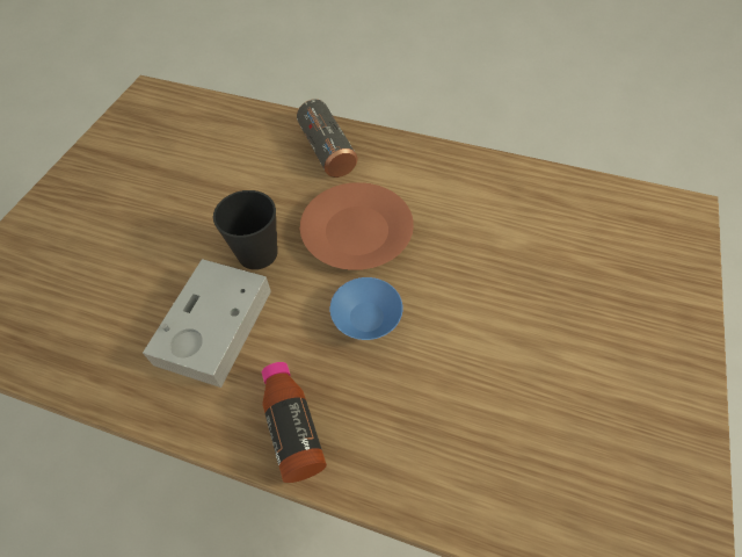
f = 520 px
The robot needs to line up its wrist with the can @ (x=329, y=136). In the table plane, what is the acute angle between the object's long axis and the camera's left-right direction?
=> 66°
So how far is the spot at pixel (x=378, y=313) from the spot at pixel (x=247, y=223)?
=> 218 millimetres
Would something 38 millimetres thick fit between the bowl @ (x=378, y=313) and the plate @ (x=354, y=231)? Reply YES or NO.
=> NO
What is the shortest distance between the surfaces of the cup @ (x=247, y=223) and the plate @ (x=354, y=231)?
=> 33 millimetres
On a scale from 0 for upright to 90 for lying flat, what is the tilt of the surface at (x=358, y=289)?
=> 44°
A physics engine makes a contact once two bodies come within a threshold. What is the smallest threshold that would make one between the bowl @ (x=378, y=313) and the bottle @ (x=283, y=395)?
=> 72 millimetres
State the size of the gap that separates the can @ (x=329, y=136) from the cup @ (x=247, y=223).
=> 129 millimetres
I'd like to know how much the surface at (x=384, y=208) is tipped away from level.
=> 25°
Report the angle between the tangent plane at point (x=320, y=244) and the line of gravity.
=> 66°
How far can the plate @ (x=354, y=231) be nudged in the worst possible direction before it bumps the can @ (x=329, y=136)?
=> 28 millimetres
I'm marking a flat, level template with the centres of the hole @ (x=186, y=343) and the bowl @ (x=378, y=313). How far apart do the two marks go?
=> 213 millimetres
